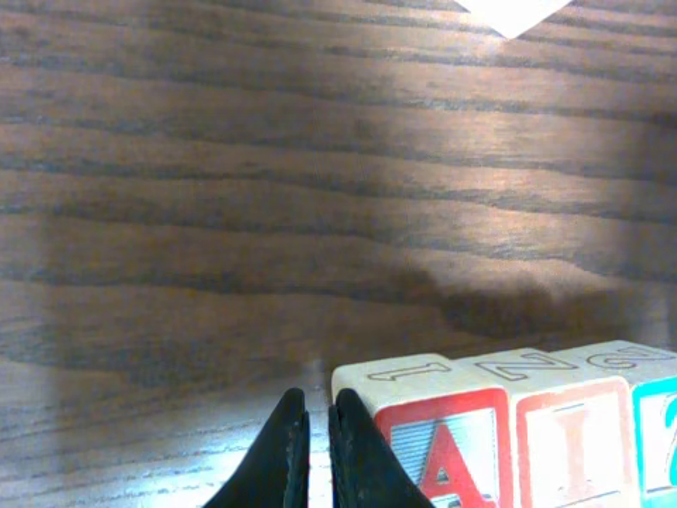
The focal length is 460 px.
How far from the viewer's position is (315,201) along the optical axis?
112mm

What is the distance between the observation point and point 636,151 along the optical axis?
140 mm

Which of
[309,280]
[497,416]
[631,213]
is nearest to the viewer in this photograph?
[497,416]

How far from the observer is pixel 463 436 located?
0.090 m

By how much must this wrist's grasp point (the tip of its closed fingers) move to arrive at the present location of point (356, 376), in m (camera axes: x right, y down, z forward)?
(0.009, -0.006, 0.011)

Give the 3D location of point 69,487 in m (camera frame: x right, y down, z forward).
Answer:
(-0.060, 0.052, 0.098)

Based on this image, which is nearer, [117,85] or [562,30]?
[117,85]

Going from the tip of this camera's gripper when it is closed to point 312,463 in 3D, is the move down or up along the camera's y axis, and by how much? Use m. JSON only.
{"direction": "down", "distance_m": 0.018}

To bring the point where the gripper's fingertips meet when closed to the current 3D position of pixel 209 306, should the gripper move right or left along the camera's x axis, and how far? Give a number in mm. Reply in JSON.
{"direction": "left", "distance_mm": 25}

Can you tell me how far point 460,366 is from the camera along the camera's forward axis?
0.367 feet

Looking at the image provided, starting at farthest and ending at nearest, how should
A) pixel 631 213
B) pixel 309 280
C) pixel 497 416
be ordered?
pixel 631 213, pixel 309 280, pixel 497 416

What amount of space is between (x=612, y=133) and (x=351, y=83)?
0.264 feet

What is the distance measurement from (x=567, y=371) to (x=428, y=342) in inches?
1.29

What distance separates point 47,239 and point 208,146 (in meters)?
0.040

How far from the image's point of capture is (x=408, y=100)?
4.68 inches

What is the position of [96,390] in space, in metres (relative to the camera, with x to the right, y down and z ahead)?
(-0.054, 0.030, 0.099)

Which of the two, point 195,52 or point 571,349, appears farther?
point 571,349

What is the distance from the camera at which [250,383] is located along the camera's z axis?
0.109 metres

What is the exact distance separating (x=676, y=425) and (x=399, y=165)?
0.283 ft

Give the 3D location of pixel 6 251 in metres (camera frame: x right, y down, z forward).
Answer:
(-0.071, 0.000, 0.093)

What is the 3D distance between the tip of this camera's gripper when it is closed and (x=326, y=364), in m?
0.020

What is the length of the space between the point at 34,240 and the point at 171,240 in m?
0.028

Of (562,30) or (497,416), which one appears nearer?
(497,416)

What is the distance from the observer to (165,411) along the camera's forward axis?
10.3 centimetres

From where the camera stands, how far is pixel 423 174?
0.120 m

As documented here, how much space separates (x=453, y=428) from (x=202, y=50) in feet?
0.322

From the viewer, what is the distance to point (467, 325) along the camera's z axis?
4.91 inches
